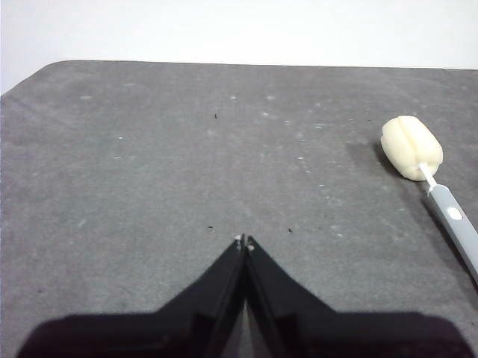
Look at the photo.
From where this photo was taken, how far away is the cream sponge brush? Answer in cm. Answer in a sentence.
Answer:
From the viewpoint of this photo, the cream sponge brush is 37.0 cm away.
